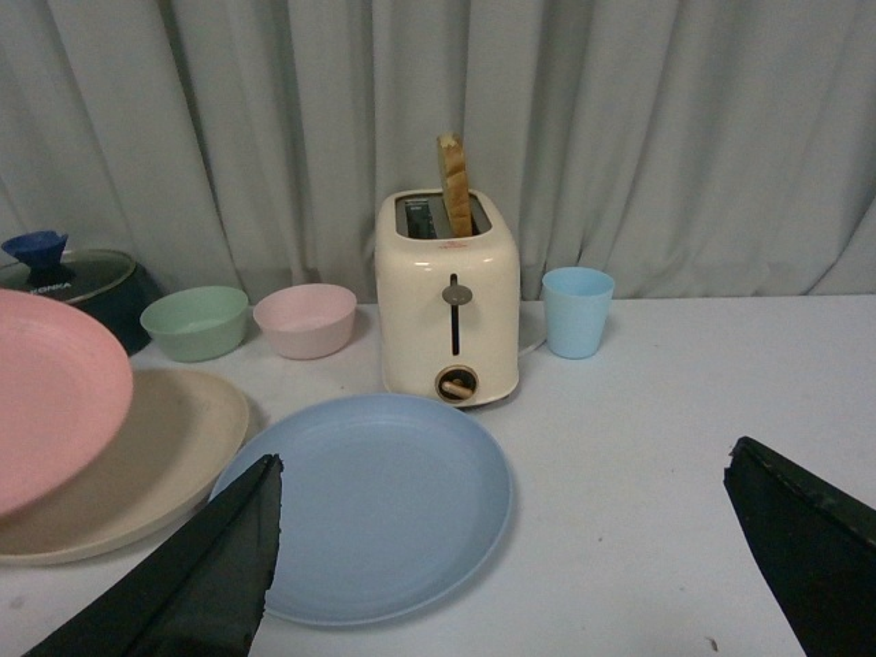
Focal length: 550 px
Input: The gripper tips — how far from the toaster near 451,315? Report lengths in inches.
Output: 14.7 inches
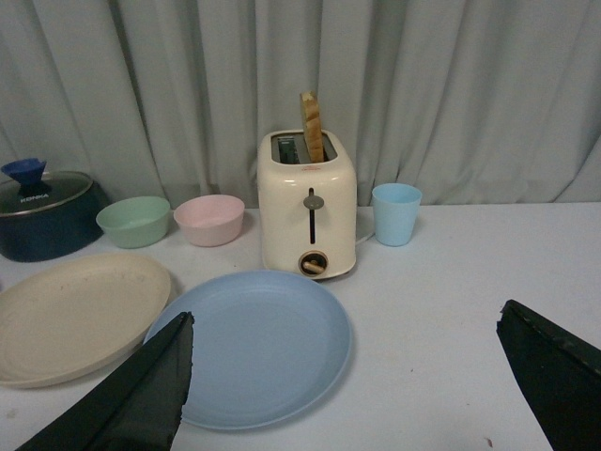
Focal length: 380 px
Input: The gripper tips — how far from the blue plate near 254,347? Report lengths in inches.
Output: 13.6 inches
